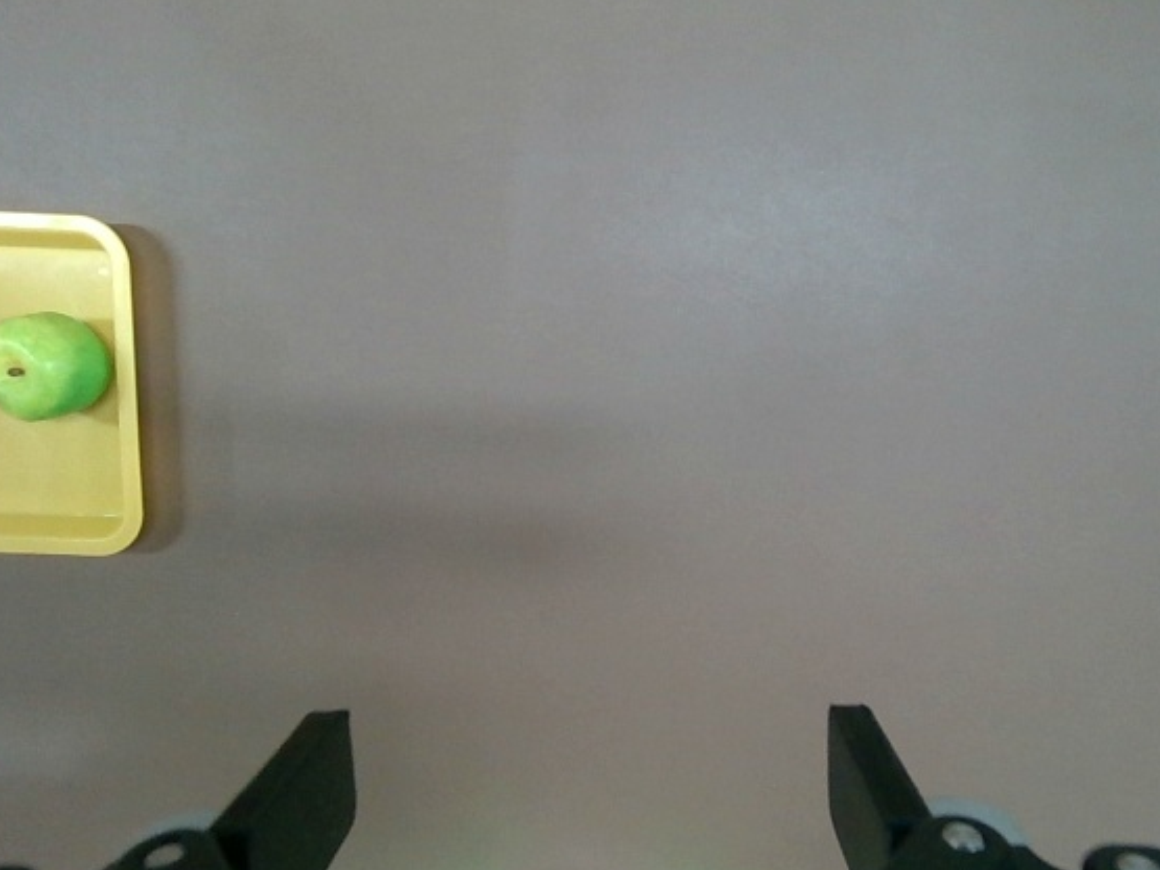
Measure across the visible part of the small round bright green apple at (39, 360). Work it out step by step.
Physical size ≈ 7.7 cm
Edge pixels: (30, 314), (51, 416)
Size in the image = √((51 − 30)² + (416 − 314)²) = 104 px
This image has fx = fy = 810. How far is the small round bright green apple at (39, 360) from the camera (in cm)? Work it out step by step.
Distance = focal length × physical size / size in the image = 810 × 7.7 / 104 = 60.0 cm
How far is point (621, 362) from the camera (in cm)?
64.5
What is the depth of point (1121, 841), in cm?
70.8
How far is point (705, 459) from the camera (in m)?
0.656
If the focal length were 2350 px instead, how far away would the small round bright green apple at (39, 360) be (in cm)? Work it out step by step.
Distance = focal length × physical size / size in the image = 2350 × 7.7 / 104 = 174.0 cm
